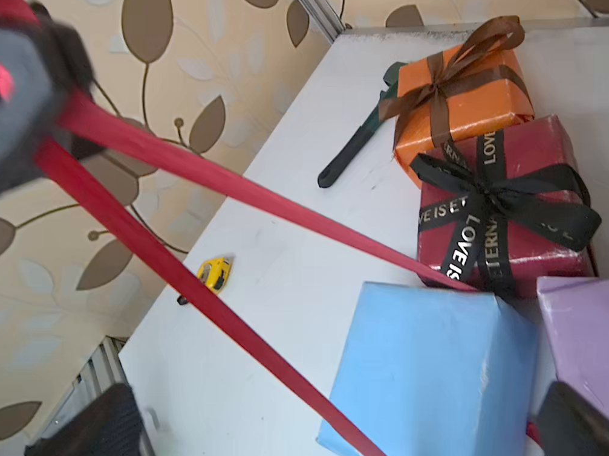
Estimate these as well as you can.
> From where the camera sits, does the dark red box at [533, 154] lie nearer than the orange box at [477, 110]?
yes
> How far off is point [429, 22] from whoever took this picture?
64 cm
> Distance of the black lettered bow at [495, 198] from the lens?
34 cm
> Camera-to-point [129, 446] range?
10 cm
> From the camera, how far is the brown bow at [451, 73]?
43 cm
> How far from the camera would you say point [34, 227] is?
72 cm
